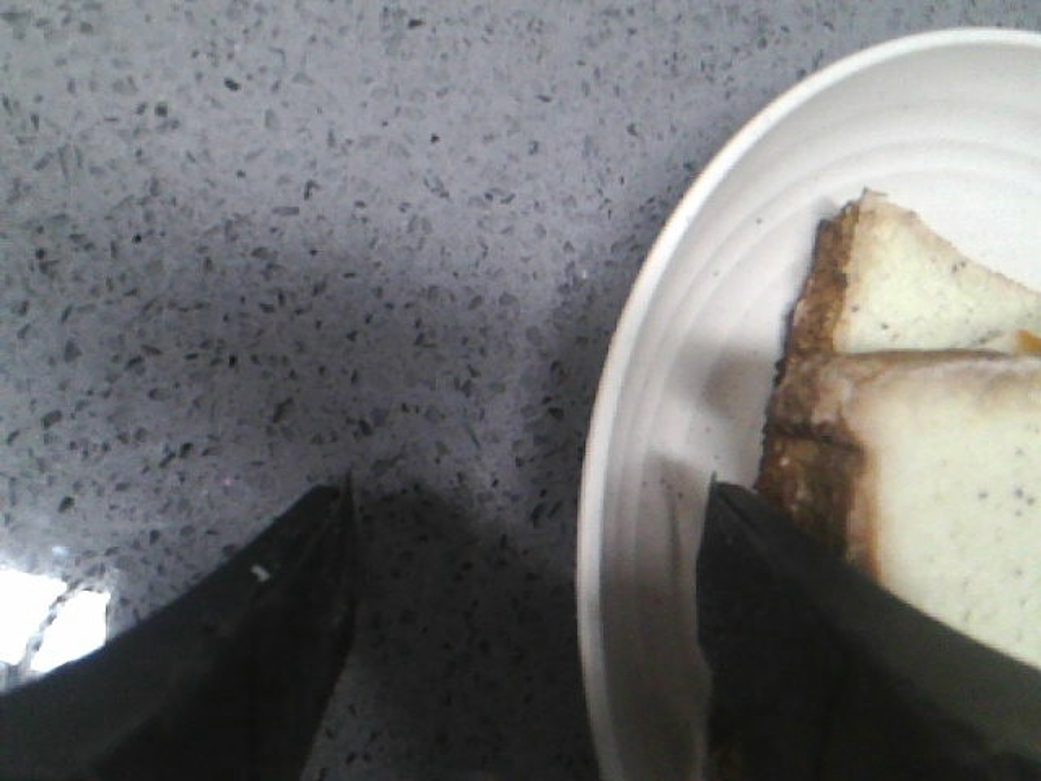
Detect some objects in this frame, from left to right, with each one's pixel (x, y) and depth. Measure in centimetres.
bread slice: [880, 277], 14.1 cm
bread slice: [921, 467], 10.4 cm
white bowl: [947, 126], 16.1 cm

